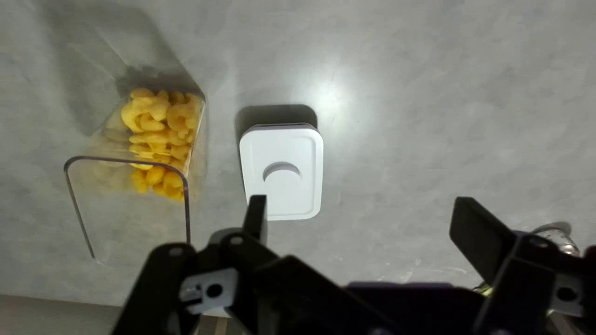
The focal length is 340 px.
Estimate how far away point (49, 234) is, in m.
0.558
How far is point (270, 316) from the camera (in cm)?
9.6
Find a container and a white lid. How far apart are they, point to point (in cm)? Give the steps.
Container: at (133, 220), depth ≈ 54.6 cm
White lid: at (280, 147), depth ≈ 43.7 cm
Gap in the image plane ≈ 26.5 cm
Depth gap = 54.6 - 43.7 = 10.9 cm
Straight-line distance = √(gap in the image plane² + depth gap²) = √(26.5² + 10.9²) = 28.7 cm
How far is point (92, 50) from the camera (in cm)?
37.5
